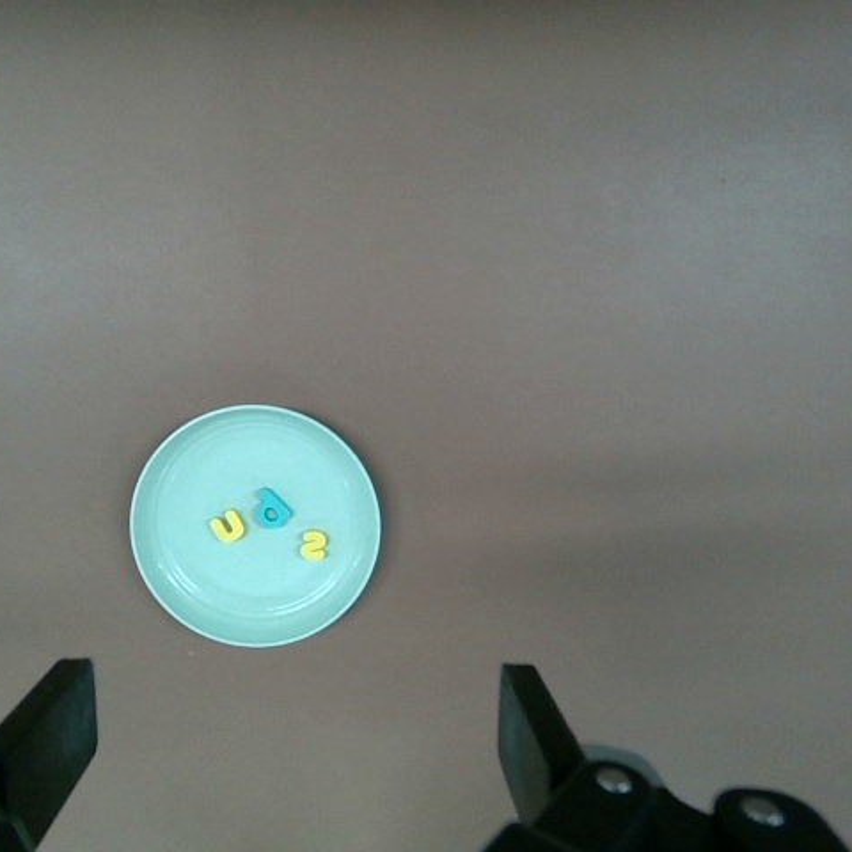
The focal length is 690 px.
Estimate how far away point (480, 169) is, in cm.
53.6
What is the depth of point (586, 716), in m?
0.599
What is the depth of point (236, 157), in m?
0.532
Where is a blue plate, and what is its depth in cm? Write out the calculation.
Location: (260, 590)
Edge pixels: (168, 438), (342, 613)
Apparent size = √((342 - 168)² + (613 - 438)²) = 247 px
Physical size ≈ 19.8 cm
Distance from the camera = focal length × physical size / apparent size = 690 × 19.8 / 247 = 55.3 cm
